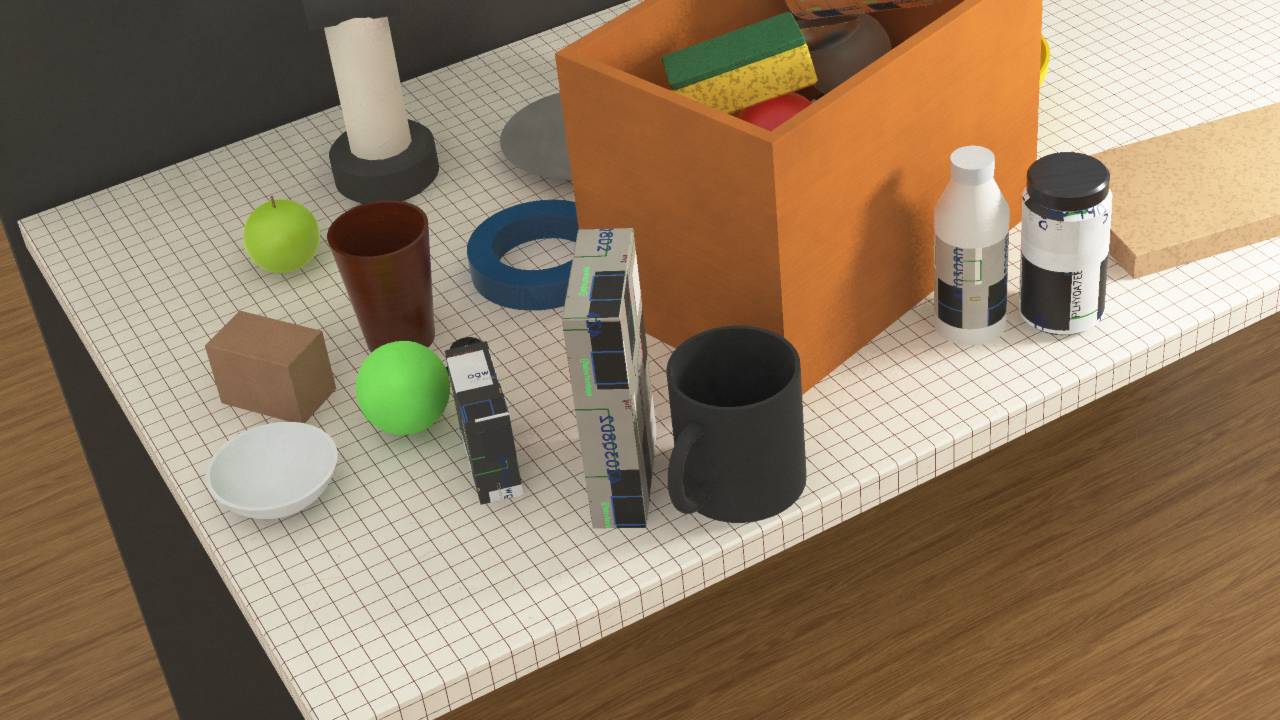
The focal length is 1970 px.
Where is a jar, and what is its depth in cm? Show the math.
Location: (1065, 243)
Opposite edges: (1062, 334), (1068, 152)
Span in the image = sqrt((1068 - 1062)^2 + (334 - 152)^2) = 182 px
Physical span: about 13.2 cm
Distance = focal length * physical span / span in the image = 1970 * 13.2 / 182 = 142.9 cm
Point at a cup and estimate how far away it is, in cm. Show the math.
Location: (390, 279)
Opposite edges: (342, 279), (430, 271)
Span in the image = sqrt((430 - 342)^2 + (279 - 271)^2) = 88 px
Physical span: about 6.4 cm
Distance = focal length * physical span / span in the image = 1970 * 6.4 / 88 = 143.3 cm
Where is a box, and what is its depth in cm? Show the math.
Location: (610, 377)
Opposite edges: (592, 229), (626, 527)
Span in the image = sqrt((626 - 592)^2 + (527 - 229)^2) = 300 px
Physical span: about 20.0 cm
Distance = focal length * physical span / span in the image = 1970 * 20.0 / 300 = 131.3 cm
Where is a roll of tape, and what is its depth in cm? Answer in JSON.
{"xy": [511, 235], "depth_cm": 157.2}
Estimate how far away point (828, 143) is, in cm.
130.5
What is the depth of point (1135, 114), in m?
1.647
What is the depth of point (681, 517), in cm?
131.5
